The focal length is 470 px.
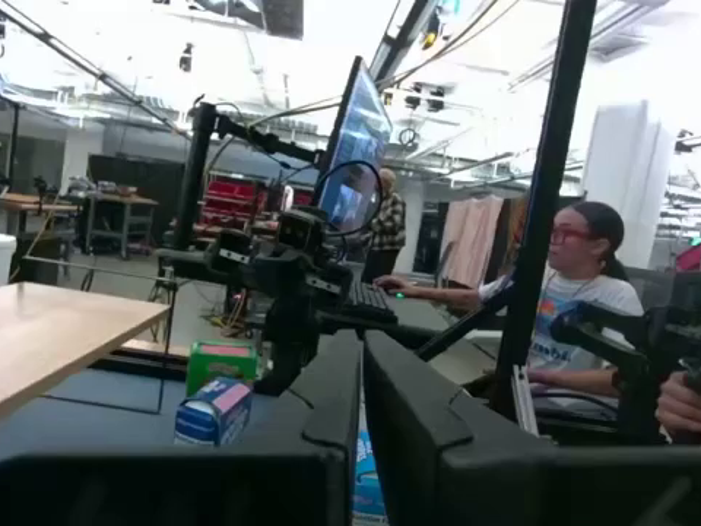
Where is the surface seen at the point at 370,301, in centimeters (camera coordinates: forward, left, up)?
(124.8, -4.9, -10.2)

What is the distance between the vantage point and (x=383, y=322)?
1.19m

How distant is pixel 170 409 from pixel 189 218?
2.330 feet

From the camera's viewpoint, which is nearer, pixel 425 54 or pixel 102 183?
pixel 425 54

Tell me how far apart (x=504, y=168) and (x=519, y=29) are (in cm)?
157.0

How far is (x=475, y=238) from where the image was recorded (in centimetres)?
552.0

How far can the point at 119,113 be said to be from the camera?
480.4cm

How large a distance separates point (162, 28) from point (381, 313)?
4.57 metres

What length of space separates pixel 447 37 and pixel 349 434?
4.11 metres

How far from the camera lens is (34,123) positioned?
4.53 meters

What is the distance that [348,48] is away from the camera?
13.765 ft

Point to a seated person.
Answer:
(589, 291)

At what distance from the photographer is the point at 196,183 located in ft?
4.00

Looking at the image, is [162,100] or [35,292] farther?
[162,100]

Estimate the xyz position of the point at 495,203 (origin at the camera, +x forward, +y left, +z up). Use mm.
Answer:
(5417, -1614, 660)

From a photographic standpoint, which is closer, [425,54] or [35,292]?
[35,292]

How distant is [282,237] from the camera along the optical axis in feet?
2.04

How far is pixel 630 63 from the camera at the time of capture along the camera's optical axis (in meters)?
4.04
